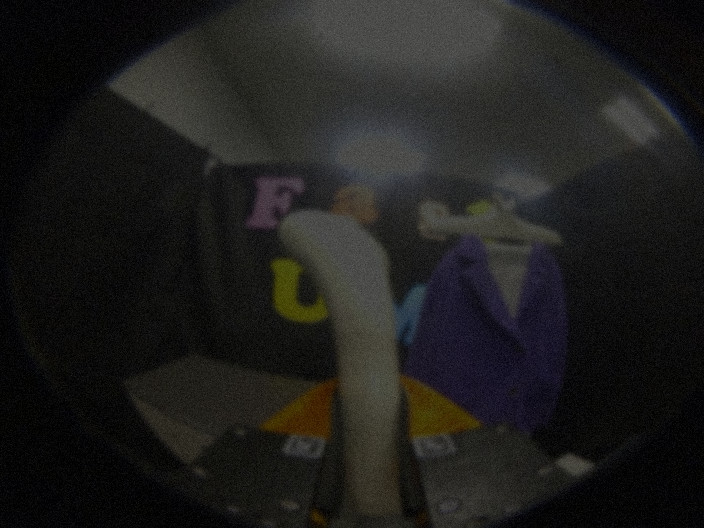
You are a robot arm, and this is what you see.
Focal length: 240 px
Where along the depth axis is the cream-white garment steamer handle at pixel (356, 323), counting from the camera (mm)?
116 millimetres
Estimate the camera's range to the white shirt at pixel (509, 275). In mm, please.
442 millimetres
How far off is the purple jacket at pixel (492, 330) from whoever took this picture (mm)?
399 millimetres
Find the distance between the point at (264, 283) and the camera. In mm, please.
946 millimetres
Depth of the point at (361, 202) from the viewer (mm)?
1103 millimetres
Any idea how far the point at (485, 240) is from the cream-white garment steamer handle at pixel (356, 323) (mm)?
485 millimetres
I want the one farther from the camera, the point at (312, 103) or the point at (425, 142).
The point at (425, 142)
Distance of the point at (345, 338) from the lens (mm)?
115 millimetres
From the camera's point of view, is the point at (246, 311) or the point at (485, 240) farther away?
The point at (246, 311)
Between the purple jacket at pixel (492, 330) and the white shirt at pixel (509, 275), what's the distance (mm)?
146 millimetres
